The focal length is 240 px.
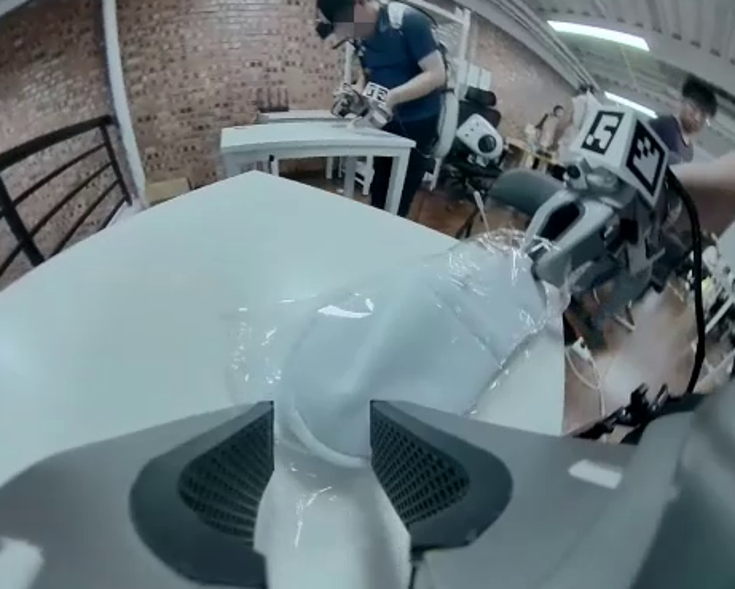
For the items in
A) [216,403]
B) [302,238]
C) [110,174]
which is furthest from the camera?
[110,174]

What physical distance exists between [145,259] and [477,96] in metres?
2.77

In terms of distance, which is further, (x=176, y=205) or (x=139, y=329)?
(x=176, y=205)

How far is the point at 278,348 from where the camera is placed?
175 mm

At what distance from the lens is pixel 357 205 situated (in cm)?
38.5

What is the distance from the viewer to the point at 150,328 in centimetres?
16.0

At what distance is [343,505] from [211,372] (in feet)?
0.41

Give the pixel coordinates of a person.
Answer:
(386, 45)

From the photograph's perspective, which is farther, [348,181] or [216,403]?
[348,181]

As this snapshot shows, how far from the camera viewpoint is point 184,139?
159.1 centimetres

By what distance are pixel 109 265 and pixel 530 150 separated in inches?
151.33

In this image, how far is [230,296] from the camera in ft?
0.67

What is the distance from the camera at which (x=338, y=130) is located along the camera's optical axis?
1.00 meters

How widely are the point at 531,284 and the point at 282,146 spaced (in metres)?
0.86

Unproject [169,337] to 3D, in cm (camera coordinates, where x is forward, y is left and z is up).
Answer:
(15.9, 16.2, -3.8)

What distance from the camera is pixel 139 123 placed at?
125.8cm

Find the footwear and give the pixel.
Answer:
(362, 348)

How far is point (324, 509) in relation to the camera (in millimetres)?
108

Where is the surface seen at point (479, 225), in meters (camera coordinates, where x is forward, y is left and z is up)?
(2.282, -1.102, 0.658)
